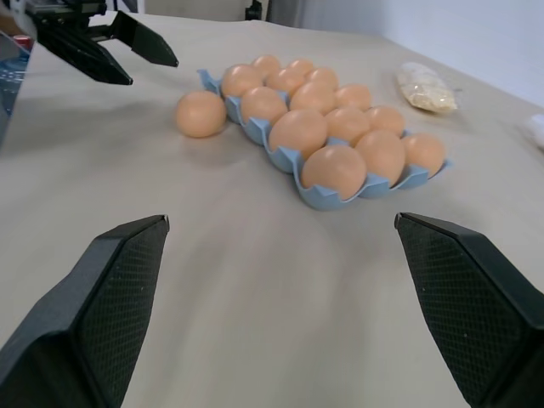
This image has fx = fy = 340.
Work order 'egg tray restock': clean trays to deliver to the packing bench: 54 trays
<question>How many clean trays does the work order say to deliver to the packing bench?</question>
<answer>The work order says to deliver 54 trays.</answer>
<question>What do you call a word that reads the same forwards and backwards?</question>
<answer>A palindrome</answer>
<question>Checking: how far is pixel (304,224) from my camera right now in inches?</question>
<answer>Around 9.2 in</answer>
<question>Which sits further from the lens, the carton at (320,197) or pixel (85,293)?</question>
<answer>The carton at (320,197)</answer>
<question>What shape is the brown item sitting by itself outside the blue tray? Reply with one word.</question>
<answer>Oval</answer>
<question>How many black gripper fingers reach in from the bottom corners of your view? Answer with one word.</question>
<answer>Two</answer>
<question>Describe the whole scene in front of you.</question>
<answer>A pale tabletop holds a light blue tray filled with brown eggs, with another egg lying beside it. A clear plastic packet with pale contents sits further back on the right. Black gripper fingers frame the near edge of the view, and another dark gripper reaches in from the upper left.</answer>
<question>Need the closer of pixel (187,357) and pixel (406,152) to the camera.</question>
<answer>Pixel (187,357)</answer>
